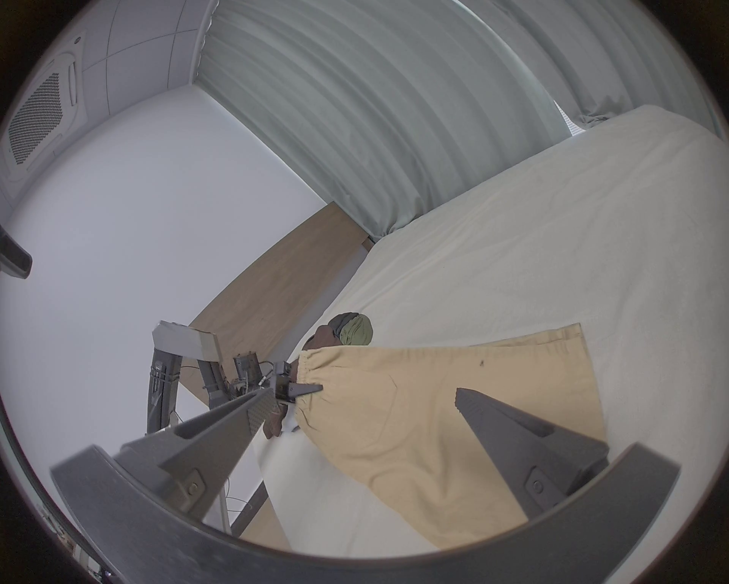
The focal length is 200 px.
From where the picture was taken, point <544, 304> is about twenty-three centimetres away.
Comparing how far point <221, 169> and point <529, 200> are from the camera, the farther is point <221, 169>.
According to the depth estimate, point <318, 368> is thirty-seven centimetres from the camera.
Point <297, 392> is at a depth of thirty-five centimetres.
